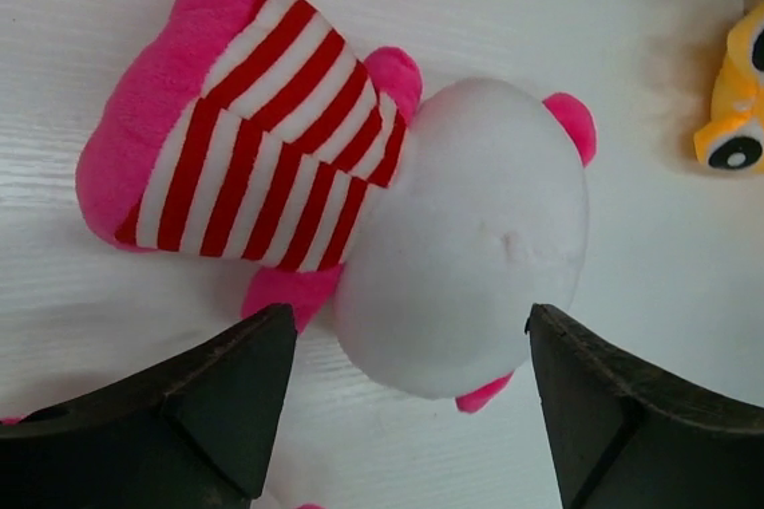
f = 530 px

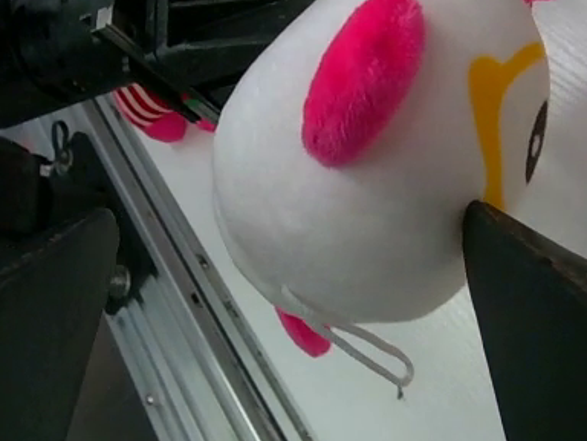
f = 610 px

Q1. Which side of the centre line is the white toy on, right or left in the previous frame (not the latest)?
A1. Left.

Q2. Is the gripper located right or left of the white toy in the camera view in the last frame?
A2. Left.

